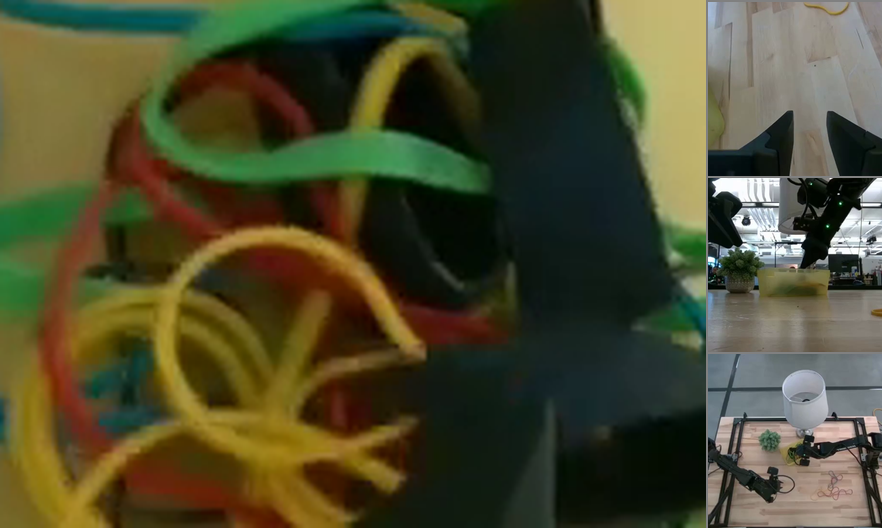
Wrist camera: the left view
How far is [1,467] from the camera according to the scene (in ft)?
0.509

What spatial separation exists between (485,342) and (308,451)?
0.026 m

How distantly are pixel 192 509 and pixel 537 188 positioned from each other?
0.196 feet

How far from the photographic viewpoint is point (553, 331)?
14.2 cm

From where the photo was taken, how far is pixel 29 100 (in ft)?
0.582

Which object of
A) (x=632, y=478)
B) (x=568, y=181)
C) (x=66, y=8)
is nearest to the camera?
(x=632, y=478)

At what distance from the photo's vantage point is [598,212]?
146 mm

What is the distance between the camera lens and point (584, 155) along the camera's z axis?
5.79 inches

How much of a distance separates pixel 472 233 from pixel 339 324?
0.072 feet

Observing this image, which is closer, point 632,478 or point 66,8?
point 632,478

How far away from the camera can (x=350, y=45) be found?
0.158m

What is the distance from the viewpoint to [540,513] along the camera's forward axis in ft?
0.289

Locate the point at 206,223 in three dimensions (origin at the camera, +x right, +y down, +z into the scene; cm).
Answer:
(-1.8, -0.5, 15.1)

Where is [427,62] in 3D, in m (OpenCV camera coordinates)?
(0.011, -0.028, 0.159)

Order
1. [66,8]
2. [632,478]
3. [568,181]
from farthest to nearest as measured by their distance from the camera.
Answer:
[66,8]
[568,181]
[632,478]

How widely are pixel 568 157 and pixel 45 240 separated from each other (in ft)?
0.221

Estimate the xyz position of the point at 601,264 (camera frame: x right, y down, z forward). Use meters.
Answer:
(0.033, 0.000, 0.146)

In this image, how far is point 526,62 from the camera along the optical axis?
0.154m

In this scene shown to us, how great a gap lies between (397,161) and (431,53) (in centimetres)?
1.9

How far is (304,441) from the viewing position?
0.465 feet

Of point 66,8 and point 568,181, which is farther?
point 66,8
